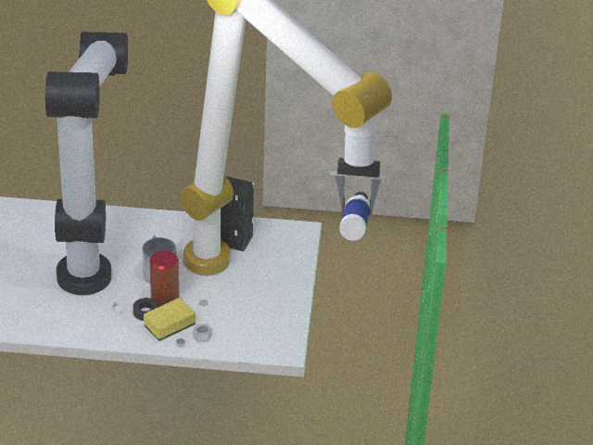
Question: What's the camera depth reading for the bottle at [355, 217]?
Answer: Looks like 3.30 metres.

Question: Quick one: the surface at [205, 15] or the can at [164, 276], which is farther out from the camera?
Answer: The surface at [205, 15] is further.

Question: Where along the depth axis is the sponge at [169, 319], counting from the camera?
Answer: 3.60 metres, roughly.

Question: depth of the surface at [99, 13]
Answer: Looks like 6.17 metres.

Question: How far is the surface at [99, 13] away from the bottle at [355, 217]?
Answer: About 3.10 metres apart.

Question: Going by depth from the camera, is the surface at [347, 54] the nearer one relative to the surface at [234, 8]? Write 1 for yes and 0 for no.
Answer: 0

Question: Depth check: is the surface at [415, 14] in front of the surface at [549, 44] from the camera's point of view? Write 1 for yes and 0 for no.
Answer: 1

